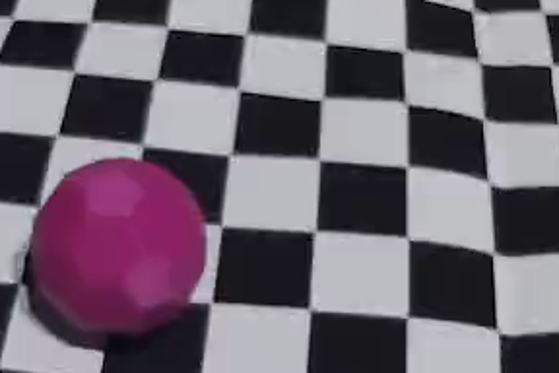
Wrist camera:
| the pink ball width (real) | 3.2 cm |
